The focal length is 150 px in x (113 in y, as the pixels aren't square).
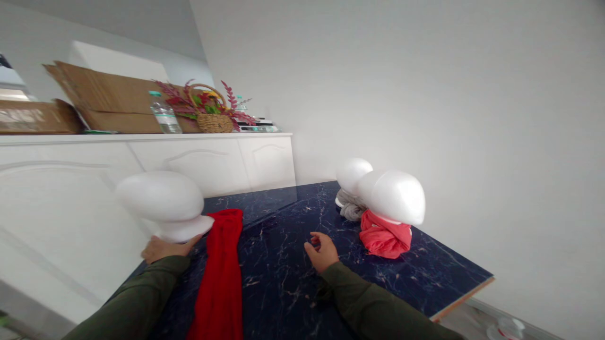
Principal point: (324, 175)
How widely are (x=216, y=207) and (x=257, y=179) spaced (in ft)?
1.261

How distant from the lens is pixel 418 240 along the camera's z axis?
479 millimetres

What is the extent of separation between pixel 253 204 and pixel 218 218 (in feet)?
0.544

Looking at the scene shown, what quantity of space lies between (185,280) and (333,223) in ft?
1.417

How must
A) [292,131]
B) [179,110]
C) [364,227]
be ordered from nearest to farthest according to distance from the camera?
[364,227] < [179,110] < [292,131]

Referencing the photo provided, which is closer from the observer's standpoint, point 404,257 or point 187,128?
point 404,257

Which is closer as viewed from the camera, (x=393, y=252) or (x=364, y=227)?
(x=393, y=252)

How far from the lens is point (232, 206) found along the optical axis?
27.81 inches

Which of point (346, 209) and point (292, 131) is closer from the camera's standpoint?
point (346, 209)

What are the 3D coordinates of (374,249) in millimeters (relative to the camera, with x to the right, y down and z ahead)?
(139, 276, 415)

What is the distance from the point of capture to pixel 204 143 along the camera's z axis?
747mm

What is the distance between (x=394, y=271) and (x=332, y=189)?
58.1 cm

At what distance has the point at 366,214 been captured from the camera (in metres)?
0.521

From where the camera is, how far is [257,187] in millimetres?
1057

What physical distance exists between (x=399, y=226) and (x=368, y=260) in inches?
5.84

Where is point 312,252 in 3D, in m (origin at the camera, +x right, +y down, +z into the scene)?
(-0.030, 0.245, 0.353)

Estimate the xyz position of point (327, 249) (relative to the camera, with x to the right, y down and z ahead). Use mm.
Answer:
(5, 238, 358)

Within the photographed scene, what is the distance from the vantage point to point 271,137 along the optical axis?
1.017 m

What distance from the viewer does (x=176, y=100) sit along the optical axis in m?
0.690

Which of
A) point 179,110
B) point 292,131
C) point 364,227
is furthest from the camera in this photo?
point 292,131

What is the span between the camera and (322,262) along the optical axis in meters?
0.335

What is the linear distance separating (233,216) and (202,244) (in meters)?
0.136

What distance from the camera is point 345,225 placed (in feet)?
1.818
